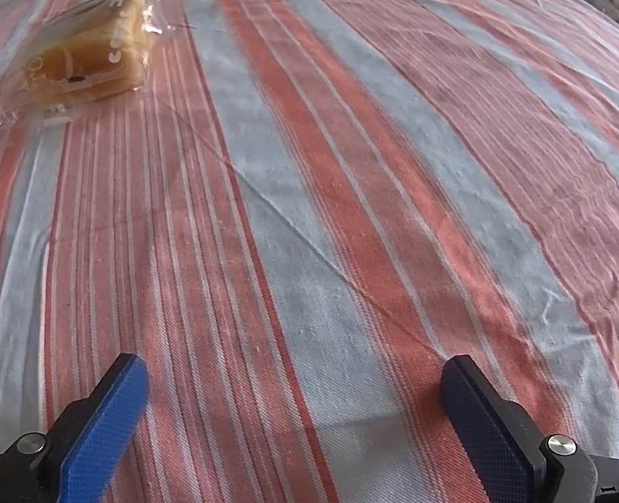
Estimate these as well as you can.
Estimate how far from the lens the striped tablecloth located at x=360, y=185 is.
~159 mm
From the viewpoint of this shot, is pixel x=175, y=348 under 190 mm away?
yes
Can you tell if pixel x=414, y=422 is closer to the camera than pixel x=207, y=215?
yes
